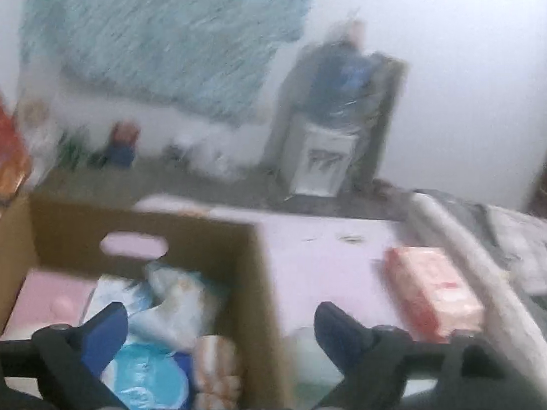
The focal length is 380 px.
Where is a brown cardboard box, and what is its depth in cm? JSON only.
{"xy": [258, 280], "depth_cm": 37.8}
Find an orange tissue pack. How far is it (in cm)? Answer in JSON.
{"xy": [434, 289], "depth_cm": 48.7}
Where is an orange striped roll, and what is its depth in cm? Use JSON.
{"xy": [217, 370], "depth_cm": 33.3}
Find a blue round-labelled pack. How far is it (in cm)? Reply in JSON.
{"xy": [146, 379], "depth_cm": 30.8}
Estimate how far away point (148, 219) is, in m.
0.45
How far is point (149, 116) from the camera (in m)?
1.81
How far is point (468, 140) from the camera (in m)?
1.93
